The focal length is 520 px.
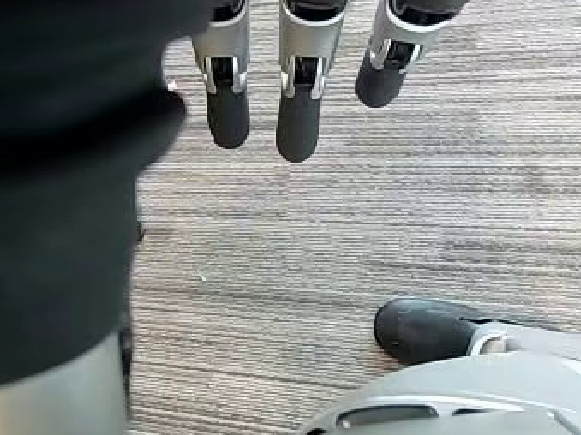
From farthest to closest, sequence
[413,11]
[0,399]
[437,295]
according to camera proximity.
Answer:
[437,295] → [413,11] → [0,399]

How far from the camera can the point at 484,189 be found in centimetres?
54.7

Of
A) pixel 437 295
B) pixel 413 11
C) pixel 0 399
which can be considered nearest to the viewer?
pixel 0 399

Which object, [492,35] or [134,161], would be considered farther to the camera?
[492,35]

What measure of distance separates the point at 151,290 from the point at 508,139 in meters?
0.433

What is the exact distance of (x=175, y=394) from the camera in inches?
23.33

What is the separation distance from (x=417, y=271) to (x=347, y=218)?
9.1 centimetres

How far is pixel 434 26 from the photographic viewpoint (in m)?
0.127

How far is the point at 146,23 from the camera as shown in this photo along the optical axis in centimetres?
4.9

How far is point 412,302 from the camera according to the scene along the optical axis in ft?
1.785

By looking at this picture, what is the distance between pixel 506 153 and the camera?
1.795 ft

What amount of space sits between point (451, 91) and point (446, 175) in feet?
0.313

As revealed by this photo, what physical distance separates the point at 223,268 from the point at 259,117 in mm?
185

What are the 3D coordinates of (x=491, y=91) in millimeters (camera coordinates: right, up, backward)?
(216, 138, -559)

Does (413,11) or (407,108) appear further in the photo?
(407,108)

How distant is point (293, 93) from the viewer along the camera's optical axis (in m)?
0.160

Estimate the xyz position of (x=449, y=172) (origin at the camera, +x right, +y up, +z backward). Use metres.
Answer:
(0.169, 0.050, -0.557)

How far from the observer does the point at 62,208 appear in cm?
5.0

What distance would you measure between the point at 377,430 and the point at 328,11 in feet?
0.328

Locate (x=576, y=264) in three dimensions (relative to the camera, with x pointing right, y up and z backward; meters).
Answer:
(0.274, -0.043, -0.519)

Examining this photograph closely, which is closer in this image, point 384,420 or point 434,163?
point 384,420

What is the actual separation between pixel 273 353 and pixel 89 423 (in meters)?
0.526

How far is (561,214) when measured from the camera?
1.732 feet
